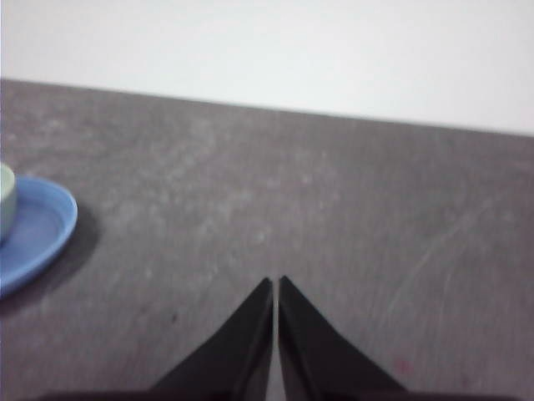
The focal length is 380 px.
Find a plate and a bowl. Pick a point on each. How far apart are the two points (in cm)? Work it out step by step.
Plate: at (37, 230), depth ~ 34.7 cm
Bowl: at (6, 200), depth ~ 29.1 cm
Gap across the image ~ 3.0 cm
Depth gap = 34.7 - 29.1 = 5.6 cm
Total distance = sqrt(gap across the image**2 + depth gap**2) = sqrt(3.0**2 + 5.6**2) = 6.4 cm
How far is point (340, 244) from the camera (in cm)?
36.0
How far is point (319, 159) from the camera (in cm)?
53.2
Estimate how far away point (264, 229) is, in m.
0.38
